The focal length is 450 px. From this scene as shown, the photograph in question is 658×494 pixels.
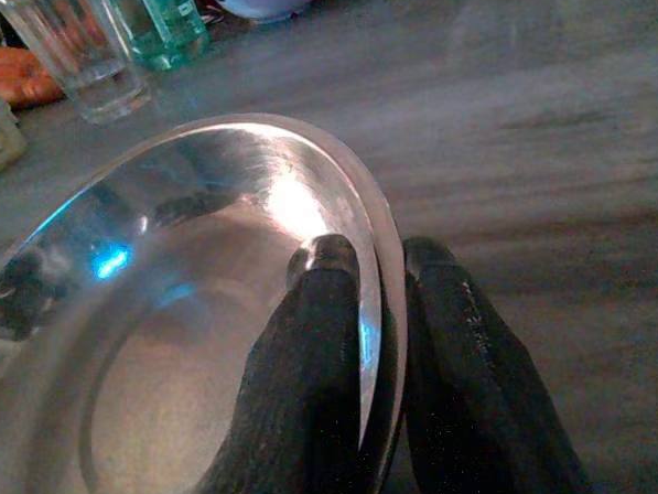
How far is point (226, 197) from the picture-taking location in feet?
0.54

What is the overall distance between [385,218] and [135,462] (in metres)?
0.10

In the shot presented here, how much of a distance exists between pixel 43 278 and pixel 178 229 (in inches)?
2.00

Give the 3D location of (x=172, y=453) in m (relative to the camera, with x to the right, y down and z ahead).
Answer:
(-0.042, 0.055, 0.119)

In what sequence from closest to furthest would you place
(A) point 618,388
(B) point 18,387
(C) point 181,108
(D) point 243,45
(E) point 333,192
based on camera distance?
(A) point 618,388, (E) point 333,192, (B) point 18,387, (C) point 181,108, (D) point 243,45

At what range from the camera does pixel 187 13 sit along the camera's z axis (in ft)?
1.32

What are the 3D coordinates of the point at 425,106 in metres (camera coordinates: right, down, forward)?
(0.050, -0.072, 0.227)

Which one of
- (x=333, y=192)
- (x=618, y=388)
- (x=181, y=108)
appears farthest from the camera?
(x=181, y=108)

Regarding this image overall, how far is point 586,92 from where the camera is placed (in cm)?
19.8

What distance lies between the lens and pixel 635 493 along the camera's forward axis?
0.08m

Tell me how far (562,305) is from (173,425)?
112 millimetres

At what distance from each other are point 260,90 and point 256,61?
0.236 ft

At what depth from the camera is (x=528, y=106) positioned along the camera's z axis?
20.2 cm

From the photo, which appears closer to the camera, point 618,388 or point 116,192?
point 618,388

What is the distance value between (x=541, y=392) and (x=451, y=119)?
172 millimetres

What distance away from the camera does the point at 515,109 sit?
202 millimetres

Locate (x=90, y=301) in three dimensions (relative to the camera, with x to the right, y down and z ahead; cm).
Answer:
(-9.0, 2.1, 16.9)

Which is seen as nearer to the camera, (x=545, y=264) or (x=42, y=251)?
(x=545, y=264)

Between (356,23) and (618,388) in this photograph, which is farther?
(356,23)

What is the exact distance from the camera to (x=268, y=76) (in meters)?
0.33

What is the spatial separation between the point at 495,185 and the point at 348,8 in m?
0.32

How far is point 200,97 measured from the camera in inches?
13.21

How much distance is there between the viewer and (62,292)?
167mm
